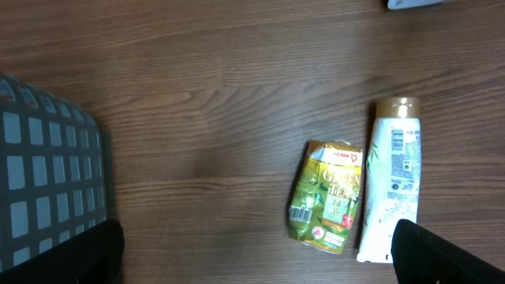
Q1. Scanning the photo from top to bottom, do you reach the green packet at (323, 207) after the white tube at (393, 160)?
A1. yes

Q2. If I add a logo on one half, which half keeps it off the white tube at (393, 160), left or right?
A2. left

